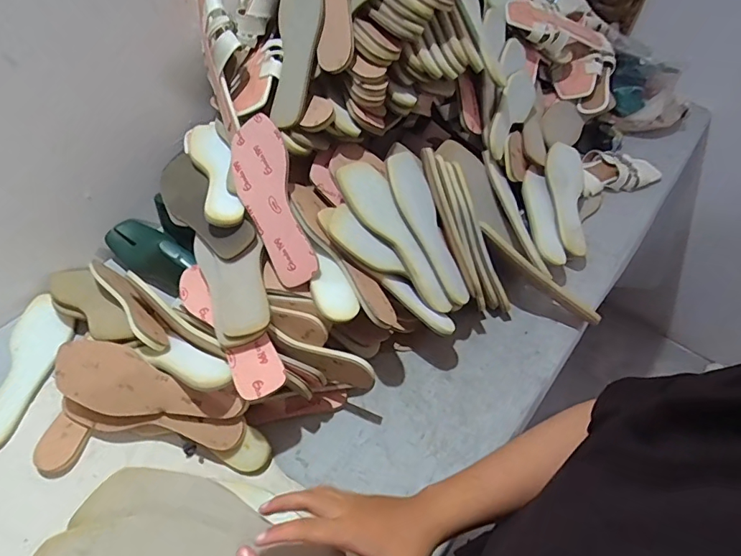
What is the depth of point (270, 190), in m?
0.61
